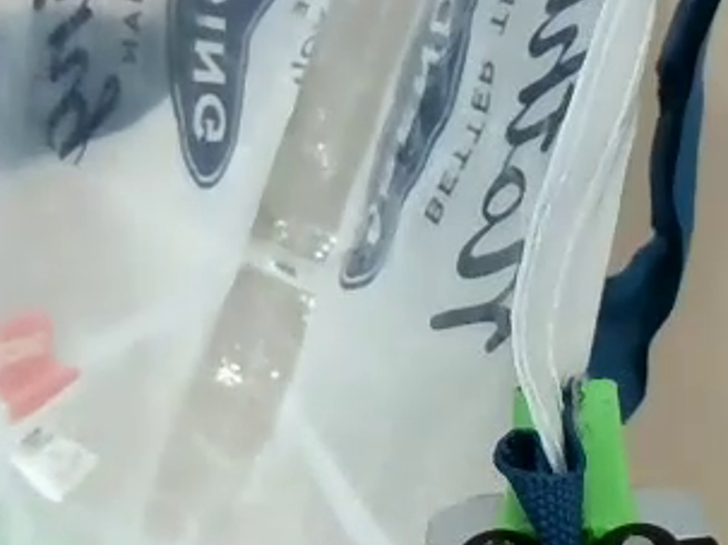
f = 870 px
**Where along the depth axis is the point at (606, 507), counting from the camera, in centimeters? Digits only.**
11.0

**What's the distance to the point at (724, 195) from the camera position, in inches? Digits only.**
13.1

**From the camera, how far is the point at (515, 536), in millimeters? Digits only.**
106

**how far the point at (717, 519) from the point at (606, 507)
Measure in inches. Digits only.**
11.7

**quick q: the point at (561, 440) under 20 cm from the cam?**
Yes.

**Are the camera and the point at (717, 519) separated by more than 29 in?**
No.

